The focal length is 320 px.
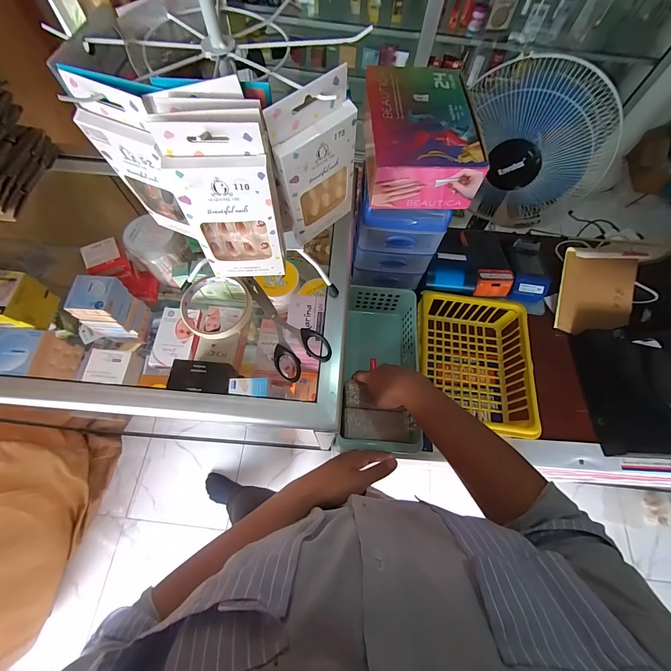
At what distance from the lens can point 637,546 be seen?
1161 mm

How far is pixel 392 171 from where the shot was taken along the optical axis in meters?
0.388

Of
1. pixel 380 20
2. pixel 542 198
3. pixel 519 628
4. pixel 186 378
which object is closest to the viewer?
pixel 519 628

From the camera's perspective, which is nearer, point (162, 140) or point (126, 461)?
point (162, 140)

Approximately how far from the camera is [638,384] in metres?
0.584

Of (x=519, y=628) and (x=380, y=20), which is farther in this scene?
(x=380, y=20)

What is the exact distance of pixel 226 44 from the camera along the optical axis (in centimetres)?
23.6

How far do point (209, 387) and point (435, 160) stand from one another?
0.444 m

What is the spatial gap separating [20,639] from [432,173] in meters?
1.576

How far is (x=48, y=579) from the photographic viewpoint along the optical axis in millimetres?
1012

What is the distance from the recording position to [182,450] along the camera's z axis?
1.310 metres

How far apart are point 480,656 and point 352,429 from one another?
0.356 meters

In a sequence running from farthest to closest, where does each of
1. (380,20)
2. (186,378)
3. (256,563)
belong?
(380,20)
(186,378)
(256,563)

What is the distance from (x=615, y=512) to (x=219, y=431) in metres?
1.570

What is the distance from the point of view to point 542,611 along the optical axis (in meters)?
0.194

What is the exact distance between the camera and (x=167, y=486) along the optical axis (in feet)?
4.122

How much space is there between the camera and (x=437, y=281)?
623 mm

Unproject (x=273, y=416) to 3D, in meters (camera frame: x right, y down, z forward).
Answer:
(-0.073, 0.096, 0.373)

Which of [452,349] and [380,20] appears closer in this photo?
[452,349]

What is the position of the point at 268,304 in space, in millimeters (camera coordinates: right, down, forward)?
(-85, -40, 401)

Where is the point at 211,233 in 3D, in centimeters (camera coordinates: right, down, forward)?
(-10.3, -8.5, 26.4)

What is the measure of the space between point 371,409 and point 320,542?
12.19 inches

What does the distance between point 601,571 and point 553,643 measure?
134mm
